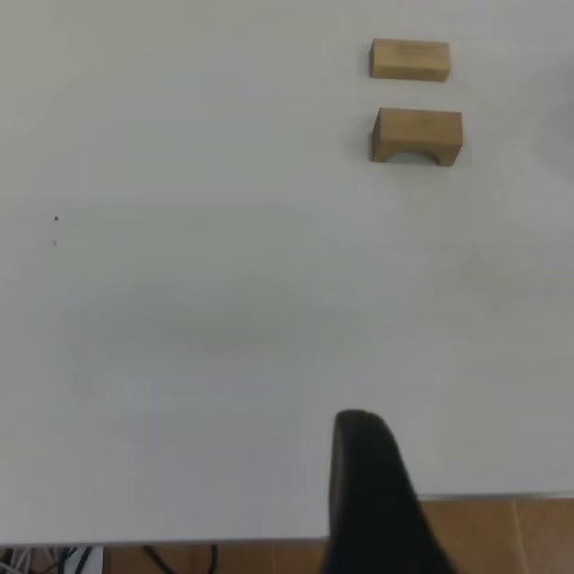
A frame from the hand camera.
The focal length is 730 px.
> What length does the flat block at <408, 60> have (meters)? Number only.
0.061
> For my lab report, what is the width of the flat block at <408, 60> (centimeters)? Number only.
2.9
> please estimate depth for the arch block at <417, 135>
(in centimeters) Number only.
52.9
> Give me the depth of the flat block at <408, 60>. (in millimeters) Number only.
575
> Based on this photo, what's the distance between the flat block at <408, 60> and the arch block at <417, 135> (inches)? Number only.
3.2
